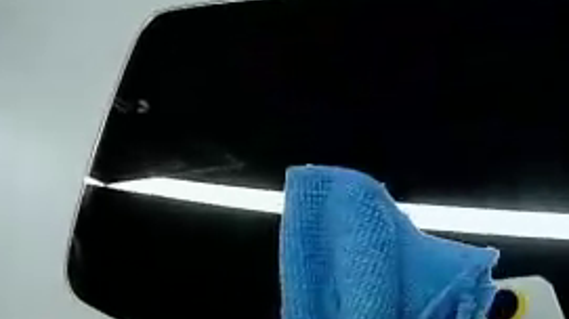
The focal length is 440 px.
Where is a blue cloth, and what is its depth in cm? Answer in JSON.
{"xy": [372, 288], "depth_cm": 10.5}
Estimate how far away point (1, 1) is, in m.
0.377
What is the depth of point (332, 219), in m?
0.116
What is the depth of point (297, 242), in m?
0.119
